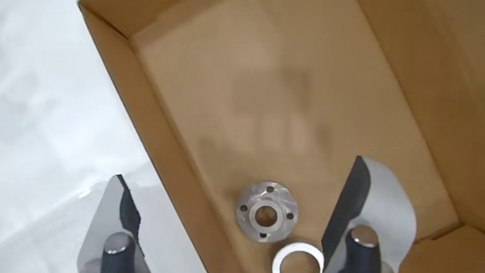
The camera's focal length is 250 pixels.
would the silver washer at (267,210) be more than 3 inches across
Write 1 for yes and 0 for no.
0
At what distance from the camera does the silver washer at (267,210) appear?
roughly 8.9 inches
